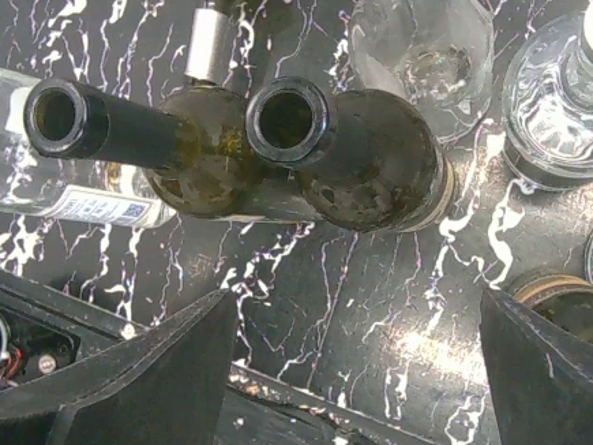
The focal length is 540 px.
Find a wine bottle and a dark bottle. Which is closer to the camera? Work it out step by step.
Wine bottle: at (205, 171), depth ≈ 27.2 cm
Dark bottle: at (363, 152), depth ≈ 21.4 cm
Compare the depths: 21.4 < 27.2
Answer: dark bottle
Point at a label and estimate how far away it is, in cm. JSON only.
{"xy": [83, 205], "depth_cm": 37.0}
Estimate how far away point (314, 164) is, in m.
0.18
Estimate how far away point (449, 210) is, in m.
0.45
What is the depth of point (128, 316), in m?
0.52
